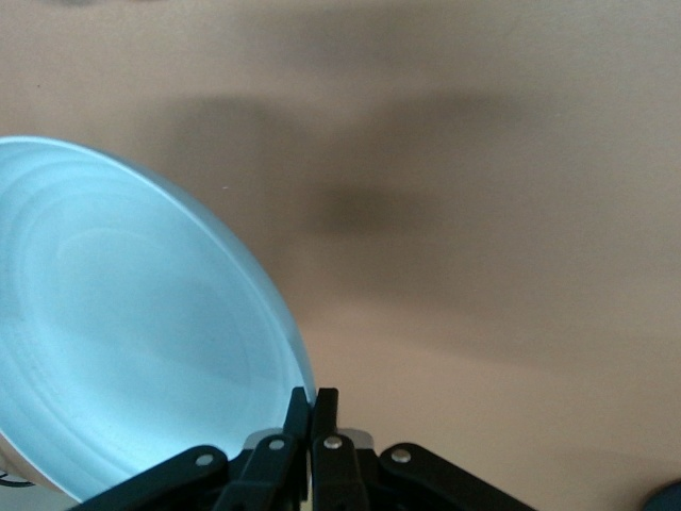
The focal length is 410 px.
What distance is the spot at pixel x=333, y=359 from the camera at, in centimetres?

39.8 centimetres

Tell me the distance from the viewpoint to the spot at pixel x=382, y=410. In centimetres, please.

41.7 centimetres

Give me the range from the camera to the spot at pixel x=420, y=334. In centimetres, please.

35.0 centimetres

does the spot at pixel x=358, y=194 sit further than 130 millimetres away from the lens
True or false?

true

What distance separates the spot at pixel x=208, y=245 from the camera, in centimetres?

15.7 centimetres

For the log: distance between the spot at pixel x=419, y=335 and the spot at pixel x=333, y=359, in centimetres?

9.3 centimetres

